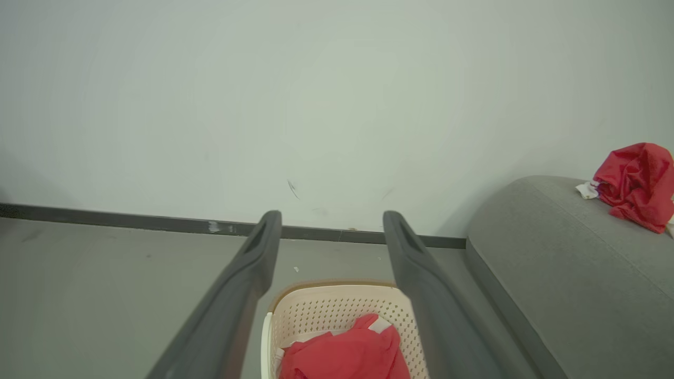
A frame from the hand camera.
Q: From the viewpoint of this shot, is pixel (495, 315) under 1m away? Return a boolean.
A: True
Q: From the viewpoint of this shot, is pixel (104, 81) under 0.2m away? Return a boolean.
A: False
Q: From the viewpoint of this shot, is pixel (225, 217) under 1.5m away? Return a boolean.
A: True
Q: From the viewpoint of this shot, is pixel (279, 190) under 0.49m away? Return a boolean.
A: False
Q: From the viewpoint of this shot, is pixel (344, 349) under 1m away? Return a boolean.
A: True
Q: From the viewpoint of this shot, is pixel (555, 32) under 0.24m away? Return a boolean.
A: False
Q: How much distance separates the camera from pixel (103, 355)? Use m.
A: 0.424
